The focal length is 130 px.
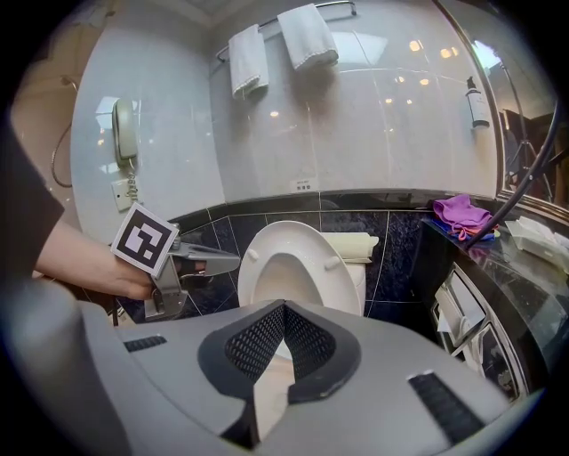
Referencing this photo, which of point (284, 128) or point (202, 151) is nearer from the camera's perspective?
point (284, 128)

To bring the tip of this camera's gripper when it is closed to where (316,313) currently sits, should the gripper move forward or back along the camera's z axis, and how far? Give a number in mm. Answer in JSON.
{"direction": "back", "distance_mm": 23}

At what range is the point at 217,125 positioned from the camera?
0.482m

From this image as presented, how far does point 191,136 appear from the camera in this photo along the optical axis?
0.422 meters

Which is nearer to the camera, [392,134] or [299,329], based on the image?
[299,329]

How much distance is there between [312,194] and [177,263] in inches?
16.52

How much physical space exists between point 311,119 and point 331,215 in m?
0.329

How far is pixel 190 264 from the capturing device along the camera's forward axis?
16.9 centimetres

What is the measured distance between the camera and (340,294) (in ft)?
0.947

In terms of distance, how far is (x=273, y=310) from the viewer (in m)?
0.091

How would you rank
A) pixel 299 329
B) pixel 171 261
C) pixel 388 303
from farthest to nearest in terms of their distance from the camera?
pixel 388 303 → pixel 171 261 → pixel 299 329

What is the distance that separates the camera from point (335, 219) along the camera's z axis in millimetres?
448

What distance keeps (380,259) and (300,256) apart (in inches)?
13.53

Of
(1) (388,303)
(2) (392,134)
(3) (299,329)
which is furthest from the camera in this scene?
(1) (388,303)

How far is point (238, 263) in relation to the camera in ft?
0.778

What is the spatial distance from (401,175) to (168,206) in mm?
775

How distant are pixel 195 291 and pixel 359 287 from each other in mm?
621

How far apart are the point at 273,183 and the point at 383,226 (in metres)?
0.421

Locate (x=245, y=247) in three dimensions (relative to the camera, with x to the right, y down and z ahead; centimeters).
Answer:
(-20.6, 7.0, 69.1)

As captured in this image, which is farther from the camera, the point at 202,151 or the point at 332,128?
the point at 202,151

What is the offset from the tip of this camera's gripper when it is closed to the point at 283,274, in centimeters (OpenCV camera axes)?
(0.3, 5.9, 25.2)

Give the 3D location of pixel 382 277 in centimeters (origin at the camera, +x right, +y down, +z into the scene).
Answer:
(38.5, 17.0, 44.5)

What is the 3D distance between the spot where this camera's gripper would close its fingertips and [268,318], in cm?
2.2

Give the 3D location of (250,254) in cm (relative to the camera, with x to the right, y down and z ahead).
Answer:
(-9.6, 5.6, 36.2)

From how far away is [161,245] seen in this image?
12.4 cm

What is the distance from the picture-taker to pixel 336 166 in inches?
15.06

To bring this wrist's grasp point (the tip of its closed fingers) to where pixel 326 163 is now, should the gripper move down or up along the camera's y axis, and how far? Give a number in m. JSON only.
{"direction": "up", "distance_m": 0.279}
